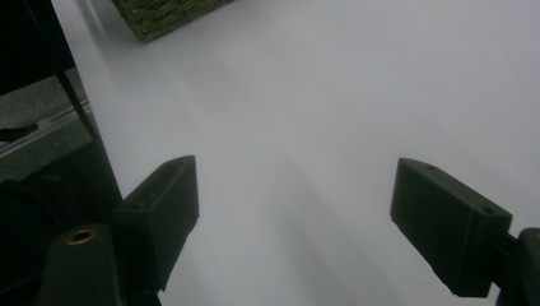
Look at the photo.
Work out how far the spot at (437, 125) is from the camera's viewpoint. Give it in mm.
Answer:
207 millimeters
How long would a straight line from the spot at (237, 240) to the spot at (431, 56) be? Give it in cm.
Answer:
22.7 centimeters
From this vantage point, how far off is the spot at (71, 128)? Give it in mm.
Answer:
1193 millimeters
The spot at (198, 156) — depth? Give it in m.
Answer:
0.220 meters
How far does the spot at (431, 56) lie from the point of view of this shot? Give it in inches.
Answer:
9.6 inches
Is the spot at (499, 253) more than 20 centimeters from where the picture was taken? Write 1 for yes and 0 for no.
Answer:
0
